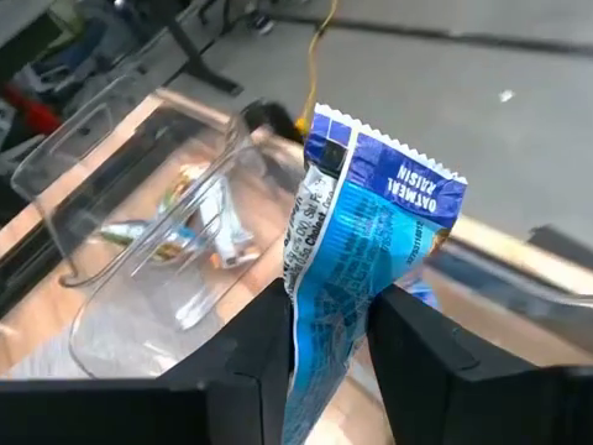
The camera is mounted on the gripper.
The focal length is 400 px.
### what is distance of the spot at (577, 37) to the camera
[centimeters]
Approx. 148.7 centimetres

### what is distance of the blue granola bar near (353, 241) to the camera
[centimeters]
Approx. 8.6 centimetres

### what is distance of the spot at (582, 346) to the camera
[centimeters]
Approx. 21.1 centimetres

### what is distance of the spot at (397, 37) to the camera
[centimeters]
Approx. 194.9 centimetres

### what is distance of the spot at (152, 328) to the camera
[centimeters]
Approx. 34.7 centimetres

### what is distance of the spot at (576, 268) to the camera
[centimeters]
Approx. 23.5 centimetres

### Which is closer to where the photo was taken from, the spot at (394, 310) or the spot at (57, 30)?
The spot at (394, 310)

